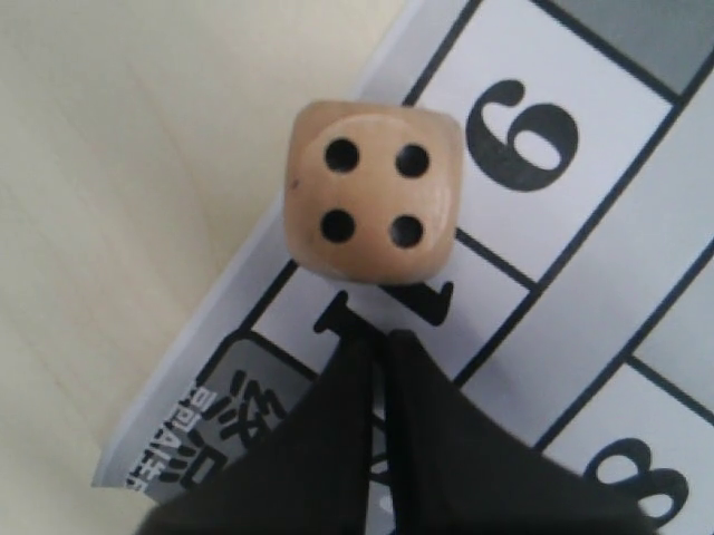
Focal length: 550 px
The camera sees the point at <48, 58> at a depth of twelve centimetres.
The distance from the camera to the point at <413, 60> is eleven centimetres.
Relative to the camera, the point at <601, 252> sits at a depth of twelve centimetres.
The camera is separated from the point at <595, 191> by twelve centimetres.
The point at <636, 101> and the point at <48, 58> sit about twelve centimetres from each other.
A string stretched from the point at <413, 60> to the point at <594, 213> would measure five centimetres.
From where the picture was taken, the point at <594, 213> is about twelve centimetres away.
The distance between the lens and the point at <272, 263> is twelve centimetres.
